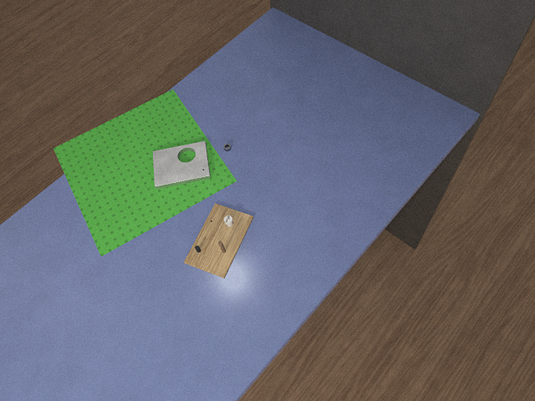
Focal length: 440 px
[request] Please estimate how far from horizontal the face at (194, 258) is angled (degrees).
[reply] 0 deg
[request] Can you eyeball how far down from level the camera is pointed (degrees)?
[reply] 60 deg
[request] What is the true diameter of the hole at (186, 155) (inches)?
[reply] 2.0 inches
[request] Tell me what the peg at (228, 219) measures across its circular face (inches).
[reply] 0.8 inches
